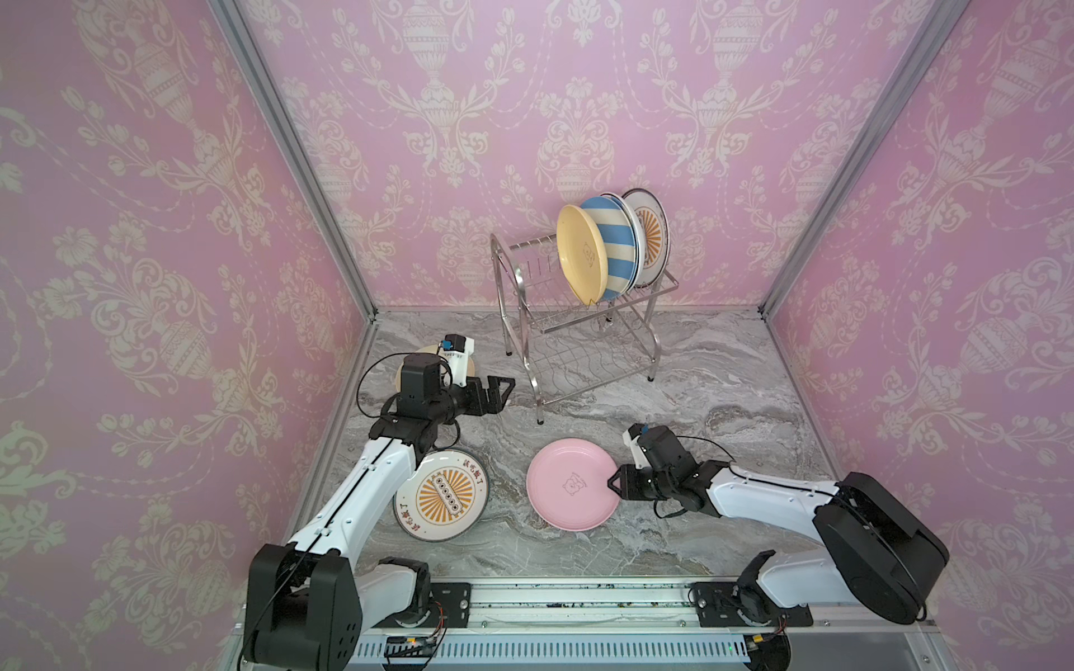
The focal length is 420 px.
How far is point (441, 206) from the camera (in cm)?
101.5
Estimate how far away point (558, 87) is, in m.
0.813
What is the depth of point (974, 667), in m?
0.672
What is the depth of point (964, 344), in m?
0.688
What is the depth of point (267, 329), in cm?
83.6
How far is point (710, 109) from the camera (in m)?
0.843
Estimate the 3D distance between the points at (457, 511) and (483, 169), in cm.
75.2
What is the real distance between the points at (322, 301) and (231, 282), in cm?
29.6
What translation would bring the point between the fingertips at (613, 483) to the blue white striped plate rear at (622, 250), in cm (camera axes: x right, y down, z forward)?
0.1, -47.7, -9.9
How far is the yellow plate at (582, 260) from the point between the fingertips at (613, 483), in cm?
47.8
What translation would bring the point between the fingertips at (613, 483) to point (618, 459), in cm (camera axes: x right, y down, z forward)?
2.1, -3.8, 5.3
